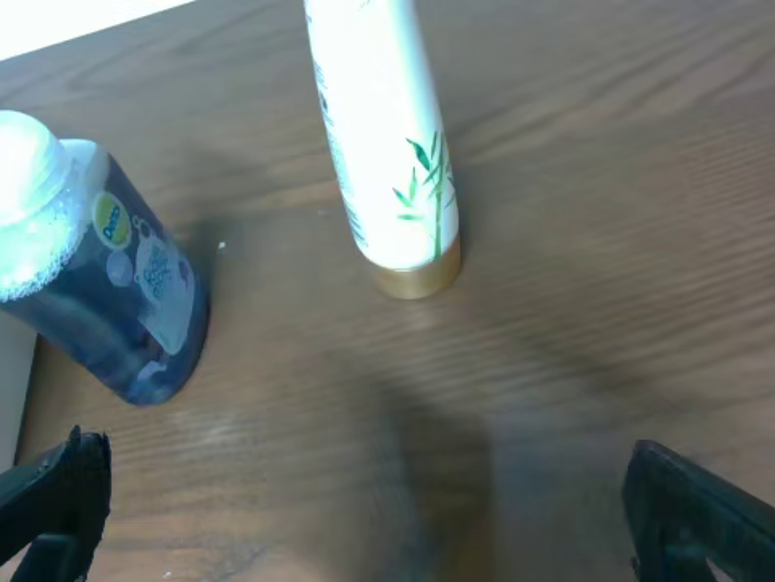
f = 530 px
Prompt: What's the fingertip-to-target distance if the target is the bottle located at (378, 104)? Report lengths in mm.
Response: 123

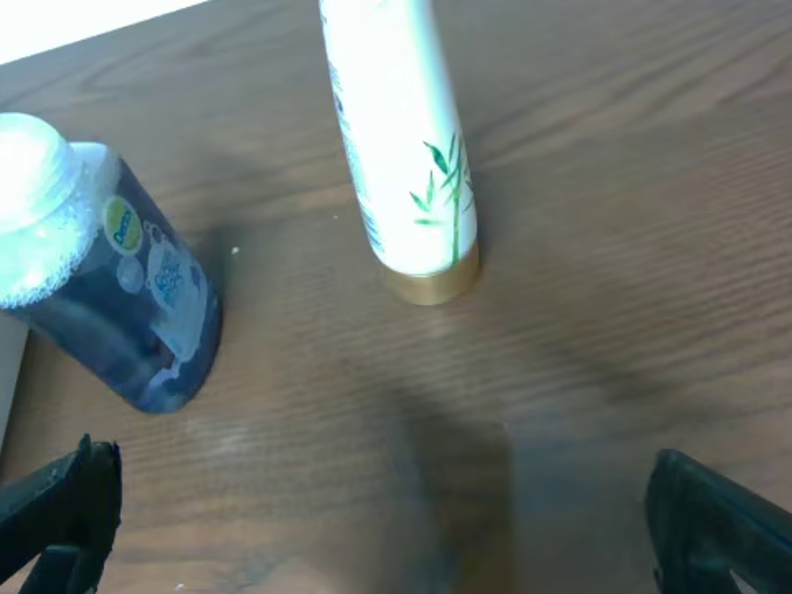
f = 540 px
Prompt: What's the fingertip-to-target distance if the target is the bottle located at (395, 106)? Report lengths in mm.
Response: 123

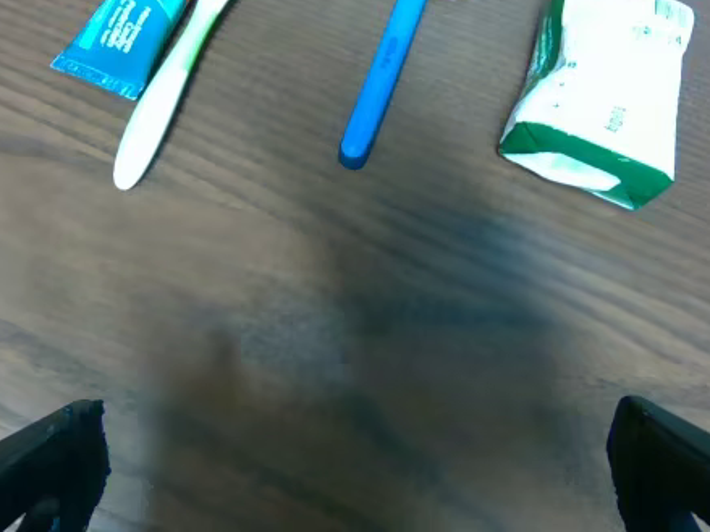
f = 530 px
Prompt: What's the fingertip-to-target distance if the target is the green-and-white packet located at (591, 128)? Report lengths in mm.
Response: 134

